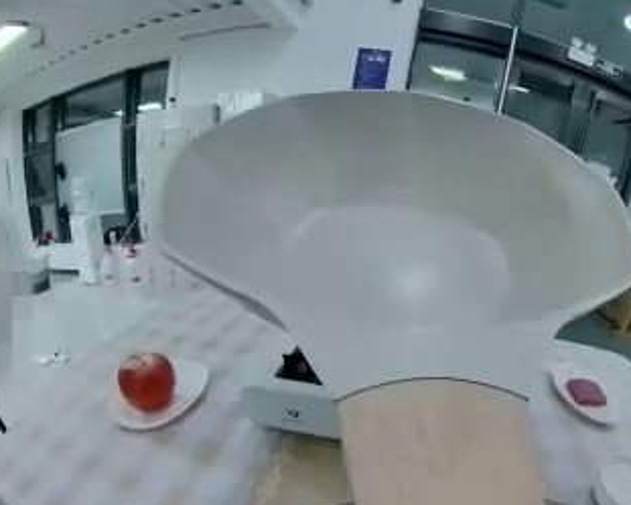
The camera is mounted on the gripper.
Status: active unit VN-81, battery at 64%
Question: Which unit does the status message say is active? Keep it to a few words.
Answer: VN-81

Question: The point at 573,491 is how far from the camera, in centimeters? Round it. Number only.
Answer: 21

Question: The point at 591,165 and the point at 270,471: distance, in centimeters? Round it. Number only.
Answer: 413

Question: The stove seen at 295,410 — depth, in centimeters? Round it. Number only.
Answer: 35

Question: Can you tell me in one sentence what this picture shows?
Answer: A pale pan with a light wooden-looking handle fills much of the view above a table with a small stove, a red apple on a plate and another plate holding a dark reddish item, in a bright indoor room.

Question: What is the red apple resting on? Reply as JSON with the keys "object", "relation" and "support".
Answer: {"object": "red apple", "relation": "on", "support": "white plate"}

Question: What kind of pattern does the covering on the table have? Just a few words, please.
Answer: A pale checked pattern

